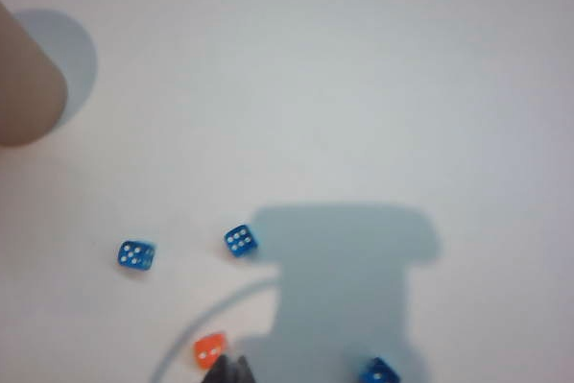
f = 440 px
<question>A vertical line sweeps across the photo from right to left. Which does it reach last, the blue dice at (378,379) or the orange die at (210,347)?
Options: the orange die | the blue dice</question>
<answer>the orange die</answer>
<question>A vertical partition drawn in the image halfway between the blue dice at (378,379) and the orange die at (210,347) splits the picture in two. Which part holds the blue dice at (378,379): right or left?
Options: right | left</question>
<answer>right</answer>
